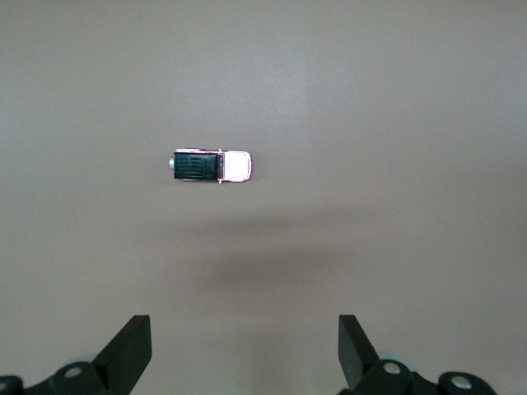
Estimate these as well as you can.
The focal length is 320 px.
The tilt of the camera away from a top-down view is 9 deg.
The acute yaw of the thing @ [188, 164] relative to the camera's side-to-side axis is 3 deg.
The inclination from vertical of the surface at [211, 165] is 82 deg.
